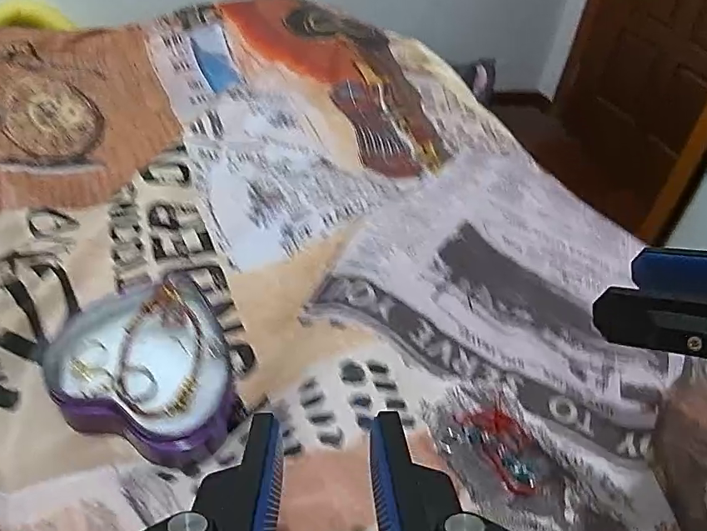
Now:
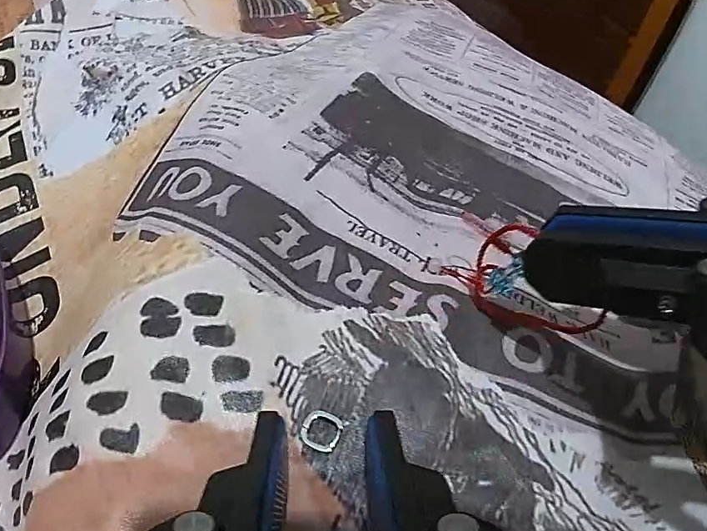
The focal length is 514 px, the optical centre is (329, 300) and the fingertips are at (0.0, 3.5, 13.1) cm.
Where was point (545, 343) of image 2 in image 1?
[573, 407]
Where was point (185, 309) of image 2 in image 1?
[367, 370]
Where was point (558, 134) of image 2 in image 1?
[595, 271]
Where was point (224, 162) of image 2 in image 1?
[381, 284]
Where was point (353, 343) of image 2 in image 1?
[463, 396]
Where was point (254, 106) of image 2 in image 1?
[396, 245]
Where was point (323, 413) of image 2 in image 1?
[448, 433]
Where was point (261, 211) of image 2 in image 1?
[408, 317]
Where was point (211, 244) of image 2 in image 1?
[379, 333]
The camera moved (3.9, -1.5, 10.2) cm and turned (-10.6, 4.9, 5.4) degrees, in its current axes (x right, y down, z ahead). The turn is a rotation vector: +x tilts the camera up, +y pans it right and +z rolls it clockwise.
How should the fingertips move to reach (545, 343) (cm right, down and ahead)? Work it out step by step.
In image 1: (573, 407)
Lens distortion: too large to triangulate
Estimated depth ≈ 14.2 cm
Right of the camera ≈ 6.4 cm
Down from the camera ≈ 1.3 cm
From the fingertips = (right, down, depth) - fingertips = (6.4, 1.3, 14.2) - (0.0, 3.5, 13.1) = (6.4, -2.2, 1.1) cm
Is that point where the fingertips would close? no
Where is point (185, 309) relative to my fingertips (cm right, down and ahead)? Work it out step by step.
In image 1: (367, 370)
Lens distortion: small
Without the rotation = (367, 370) rotated by (10.6, -4.9, -5.4) degrees = (325, 273)
Disparity in x = 325 - 185 = 140 px
Pixels from centre = 325 - 329 = -4 px
Depth = (focal length × move right - pixels from centre × move ahead) / disparity = (514 × 3.9 - (-4) × 10.2) / 140 = (2004.6 - (-40.8)) / 140 = 2045.4 / 140 = 14.6 cm
Right of the camera = (x - centre x) × depth / focal length = (185 - 329) × 14.6 / 514 = -4.1 cm
Down from the camera = (y - centre y) × depth / focal length = (309 - 300) × 14.6 / 514 = 0.3 cm
From the fingertips = (right, down, depth) - fingertips = (-4.1, 0.3, 14.6) - (0.0, 3.5, 13.1) = (-4.1, -3.2, 1.5) cm
Is that point where the fingertips would close? no
